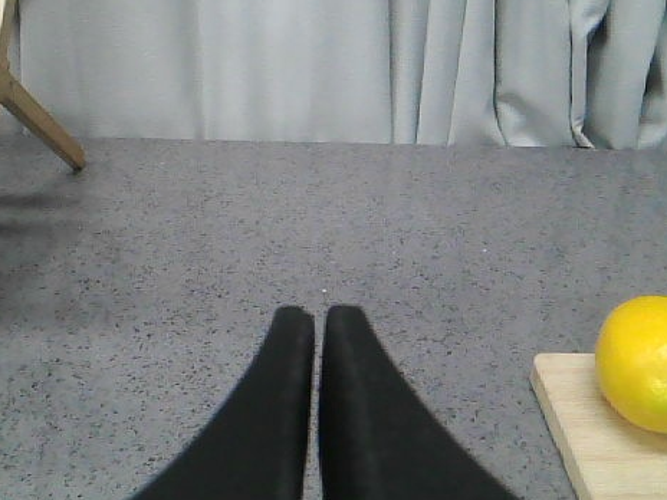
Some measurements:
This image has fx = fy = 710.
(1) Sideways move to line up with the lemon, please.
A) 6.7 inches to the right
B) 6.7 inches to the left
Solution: A
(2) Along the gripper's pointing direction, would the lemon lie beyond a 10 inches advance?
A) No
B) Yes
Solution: A
